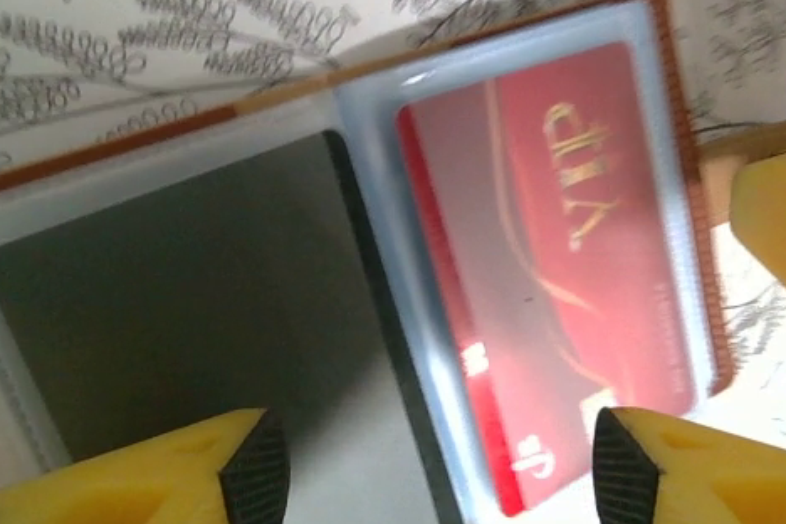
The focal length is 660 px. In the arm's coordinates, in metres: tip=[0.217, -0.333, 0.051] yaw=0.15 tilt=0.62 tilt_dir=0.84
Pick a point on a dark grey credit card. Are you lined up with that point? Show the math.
Dark grey credit card: pixel (187, 316)
Spot straight below the gripper: (374, 387)
Gap right in the picture ≈ -0.031 m
Gap up in the picture ≈ 0.018 m
Picture right, in the arm's axes = (cos(yaw), sin(yaw)) = (cos(0.15), sin(0.15)) = (0.989, 0.149)
Picture up, in the arm's axes = (-sin(yaw), cos(yaw)) = (-0.149, 0.989)
Move = gap right × picture right + gap up × picture up = -0.031 × (0.989, 0.149) + 0.018 × (-0.149, 0.989) = (-0.033, 0.013) m
New position = tip + move = (0.217, -0.333) + (-0.033, 0.013) = (0.184, -0.320) m
Distance to move = √((-0.033)² + 0.013²) = 0.035 m
Lined up (within 0.02 m)? 0.035 ≥ 0.02, so no
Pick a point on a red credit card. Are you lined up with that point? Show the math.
Red credit card: pixel (556, 266)
Spot straight below the gripper: (374, 387)
Gap right in the picture ≈ 0.039 m
Gap up in the picture ≈ 0.017 m
Picture right, in the arm's axes = (cos(yaw), sin(yaw)) = (cos(0.15), sin(0.15)) = (0.989, 0.149)
Picture up, in the arm's axes = (-sin(yaw), cos(yaw)) = (-0.149, 0.989)
Move = gap right × picture right + gap up × picture up = 0.039 × (0.989, 0.149) + 0.017 × (-0.149, 0.989) = (0.036, 0.023) m
New position = tip + move = (0.217, -0.333) + (0.036, 0.023) = (0.253, -0.310) m
Distance to move = √(0.036² + 0.023²) = 0.043 m
Lined up (within 0.02 m)? 0.043 ≥ 0.02, so no
